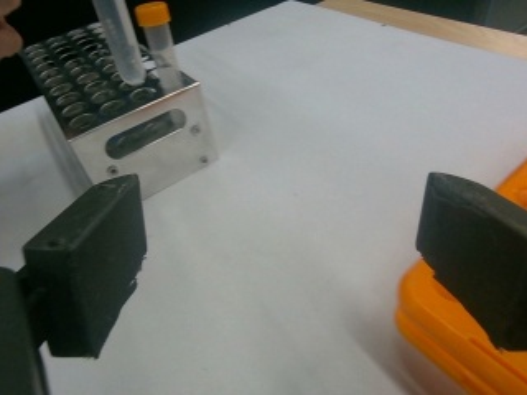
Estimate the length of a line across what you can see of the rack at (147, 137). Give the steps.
True size ≈ 10.2 cm
Edges: (61, 130), (198, 82)
Size in the image = √((198 − 61)² + (130 − 82)²) = 145 px
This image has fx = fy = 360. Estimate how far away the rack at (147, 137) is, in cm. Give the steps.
Distance from the camera = focal length × true size ÷ size in the image = 360 × 10.2 ÷ 145 = 25.3 cm
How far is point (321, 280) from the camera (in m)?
0.217
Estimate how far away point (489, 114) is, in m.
0.303
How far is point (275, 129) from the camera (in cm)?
33.7
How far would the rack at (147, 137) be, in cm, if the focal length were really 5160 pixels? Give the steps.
Distance from the camera = focal length × true size ÷ size in the image = 5160 × 10.2 ÷ 145 = 363.0 cm
